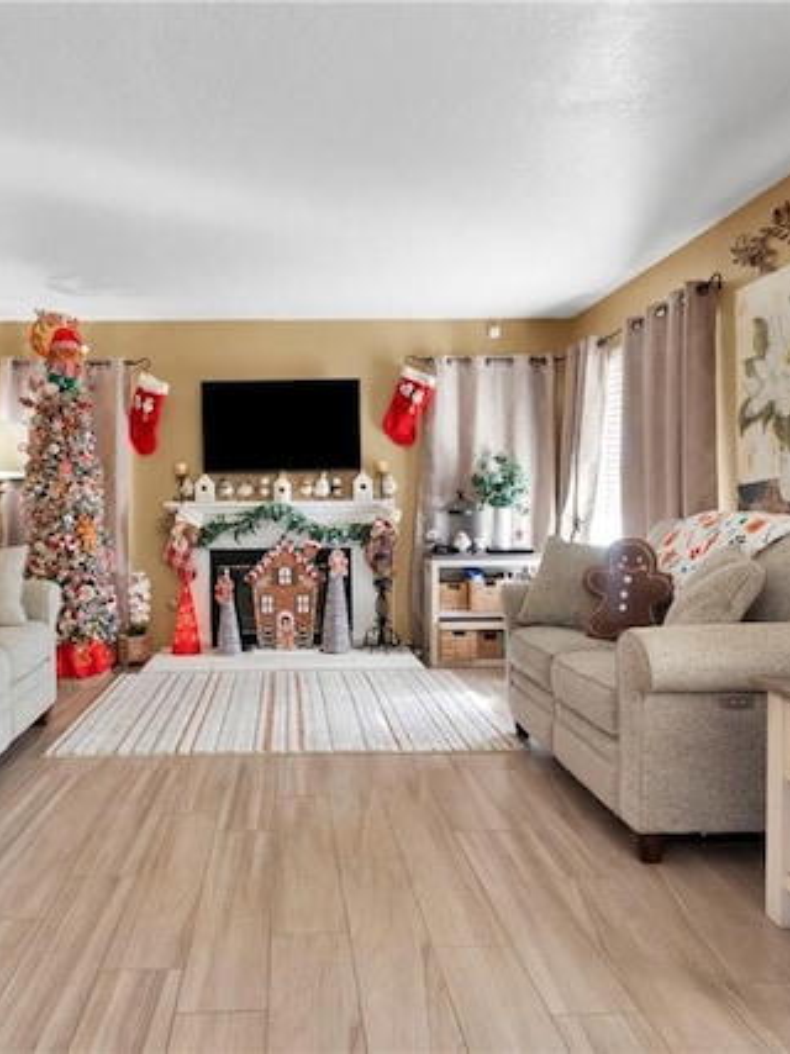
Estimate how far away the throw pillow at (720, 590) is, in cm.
238.7
